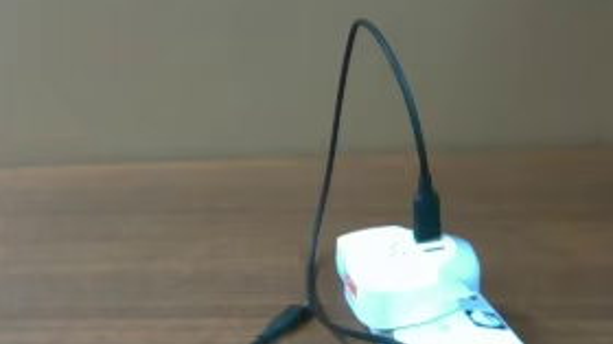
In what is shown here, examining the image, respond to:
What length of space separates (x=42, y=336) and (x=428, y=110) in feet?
1.209

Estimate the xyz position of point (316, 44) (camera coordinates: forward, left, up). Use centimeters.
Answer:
(59.7, -0.8, 10.6)

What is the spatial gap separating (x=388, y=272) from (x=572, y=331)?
0.124 meters

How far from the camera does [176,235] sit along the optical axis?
51.5 centimetres

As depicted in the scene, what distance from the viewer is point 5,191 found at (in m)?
0.588

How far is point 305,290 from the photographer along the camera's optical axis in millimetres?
449

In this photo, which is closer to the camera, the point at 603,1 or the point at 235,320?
the point at 235,320

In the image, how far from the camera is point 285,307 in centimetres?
43.2

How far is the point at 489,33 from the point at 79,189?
14.37 inches

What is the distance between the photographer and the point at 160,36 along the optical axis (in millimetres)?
591

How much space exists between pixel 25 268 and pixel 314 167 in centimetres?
24.8

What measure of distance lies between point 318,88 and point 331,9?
0.225 ft

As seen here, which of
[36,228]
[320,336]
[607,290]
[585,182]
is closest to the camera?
[320,336]

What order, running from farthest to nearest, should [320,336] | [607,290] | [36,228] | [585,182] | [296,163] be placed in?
[296,163] > [585,182] > [36,228] > [607,290] > [320,336]

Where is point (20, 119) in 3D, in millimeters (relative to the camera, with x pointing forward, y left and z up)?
(620, 252, 46)

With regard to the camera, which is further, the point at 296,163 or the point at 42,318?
the point at 296,163

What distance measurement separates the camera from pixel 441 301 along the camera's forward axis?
367mm

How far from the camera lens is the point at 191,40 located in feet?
1.945

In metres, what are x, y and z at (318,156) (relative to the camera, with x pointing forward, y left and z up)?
(0.631, -0.010, 0.013)

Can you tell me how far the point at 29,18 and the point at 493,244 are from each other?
0.410 meters

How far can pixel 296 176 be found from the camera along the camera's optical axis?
0.596 m

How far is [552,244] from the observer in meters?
0.486

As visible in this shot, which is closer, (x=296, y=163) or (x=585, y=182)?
(x=585, y=182)
